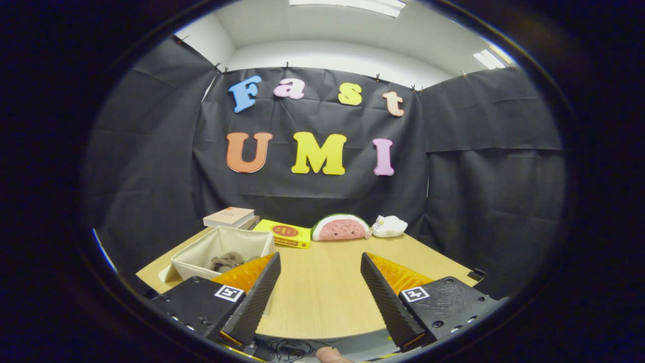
How far are the light wooden table near (322, 297) and the point near (388, 227) from each other, in mm?
581 millimeters

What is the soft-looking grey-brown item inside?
The pale open bin

Tell me the distance between the camera and the white fabric storage box near (221, 251). Give it in mm.
411 millimeters

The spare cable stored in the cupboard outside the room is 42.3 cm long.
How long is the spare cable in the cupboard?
42.3 cm

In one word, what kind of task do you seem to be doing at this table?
Tidying

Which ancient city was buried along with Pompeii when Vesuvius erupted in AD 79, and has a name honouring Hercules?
The city was Herculaneum.

camera-to-point at (322, 249) minus camera-to-light wooden table near (322, 297), in mm?
346 millimeters

Measure the straight-line distance from the point at (322, 249) to the point at (423, 187). Give it in mm.
1015 millimeters

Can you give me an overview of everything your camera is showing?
A fisheye view shows a light wooden table with a pale bin, a flat yellow item, a pink watermelon-slice plush and a small white object on it, with the two gripper jaws in the foreground. Black cloth hangs behind the table, with colourful letters spelling "Fast UMI" on it. Part of a white wall and ceiling lights can be seen above.

